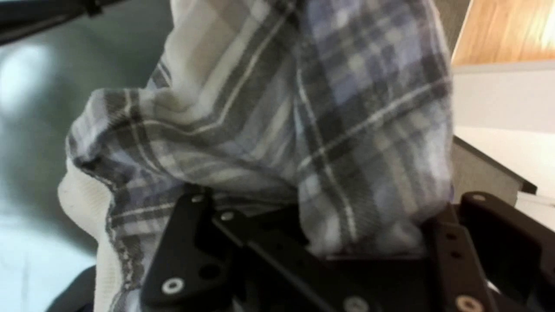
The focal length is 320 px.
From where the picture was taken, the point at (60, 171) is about 0.211 meters away.
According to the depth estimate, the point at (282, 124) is 0.122 meters from the camera.
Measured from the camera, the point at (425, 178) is 0.109 meters away.
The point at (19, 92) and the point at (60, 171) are 0.054 meters apart.
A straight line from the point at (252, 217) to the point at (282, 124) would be 0.038 meters long.
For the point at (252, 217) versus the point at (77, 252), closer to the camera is the point at (252, 217).
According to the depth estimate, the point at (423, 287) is 0.086 meters from the camera.
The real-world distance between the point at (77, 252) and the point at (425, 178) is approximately 0.231 meters.
